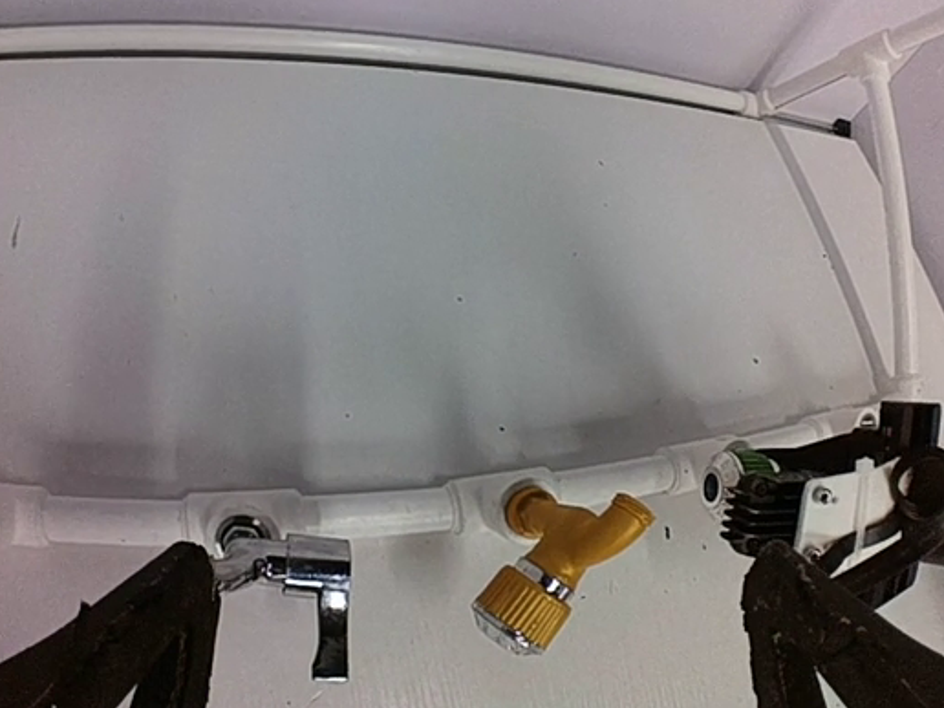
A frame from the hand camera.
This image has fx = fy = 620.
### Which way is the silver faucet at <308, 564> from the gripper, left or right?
left

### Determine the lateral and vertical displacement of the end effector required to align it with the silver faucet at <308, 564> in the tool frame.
7.7 cm left, 13.3 cm down

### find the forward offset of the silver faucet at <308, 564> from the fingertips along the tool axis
9.9 cm

